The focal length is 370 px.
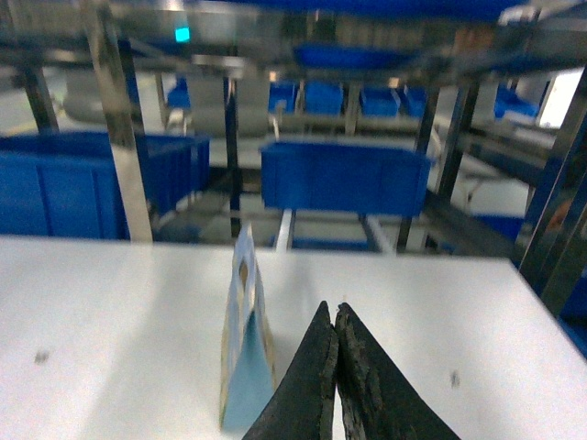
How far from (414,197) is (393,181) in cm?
7.4

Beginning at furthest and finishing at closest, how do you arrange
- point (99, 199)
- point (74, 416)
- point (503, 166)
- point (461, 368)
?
point (503, 166)
point (99, 199)
point (461, 368)
point (74, 416)

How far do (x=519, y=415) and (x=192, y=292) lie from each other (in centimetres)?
41.9

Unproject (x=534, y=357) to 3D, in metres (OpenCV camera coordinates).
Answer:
(0.289, 0.158, 0.452)

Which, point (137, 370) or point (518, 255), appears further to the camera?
point (518, 255)

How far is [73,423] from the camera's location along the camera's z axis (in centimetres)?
35.0

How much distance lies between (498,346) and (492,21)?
1.359ft

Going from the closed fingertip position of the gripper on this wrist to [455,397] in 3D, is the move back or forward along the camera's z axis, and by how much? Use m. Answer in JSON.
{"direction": "forward", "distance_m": 0.296}

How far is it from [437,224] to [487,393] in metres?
0.690

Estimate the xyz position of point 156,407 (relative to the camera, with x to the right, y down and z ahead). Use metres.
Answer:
(-0.146, 0.180, 0.367)

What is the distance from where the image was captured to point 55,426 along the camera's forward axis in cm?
34.7

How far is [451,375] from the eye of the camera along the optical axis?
16.62 inches

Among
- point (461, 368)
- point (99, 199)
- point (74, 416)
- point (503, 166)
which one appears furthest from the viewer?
point (503, 166)

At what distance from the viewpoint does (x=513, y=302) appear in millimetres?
543

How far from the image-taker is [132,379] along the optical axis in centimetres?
39.3

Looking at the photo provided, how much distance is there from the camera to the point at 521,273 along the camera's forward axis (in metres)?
0.652

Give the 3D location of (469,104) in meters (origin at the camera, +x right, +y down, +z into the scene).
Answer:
(0.506, -0.376, 1.094)

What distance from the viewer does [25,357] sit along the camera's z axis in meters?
0.411

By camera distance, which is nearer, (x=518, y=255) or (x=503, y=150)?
(x=518, y=255)

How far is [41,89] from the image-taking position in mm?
1190

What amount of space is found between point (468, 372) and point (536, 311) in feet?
0.601

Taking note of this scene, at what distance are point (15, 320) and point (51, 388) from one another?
13.7cm

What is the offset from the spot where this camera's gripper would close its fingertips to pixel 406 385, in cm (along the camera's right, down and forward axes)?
(1.2, 0.7, -3.0)

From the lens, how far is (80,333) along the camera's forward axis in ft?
1.461

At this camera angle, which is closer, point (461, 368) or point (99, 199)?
point (461, 368)

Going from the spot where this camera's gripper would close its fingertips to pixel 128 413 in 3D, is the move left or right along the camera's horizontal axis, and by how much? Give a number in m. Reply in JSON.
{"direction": "left", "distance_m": 0.179}

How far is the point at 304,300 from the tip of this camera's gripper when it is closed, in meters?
0.420
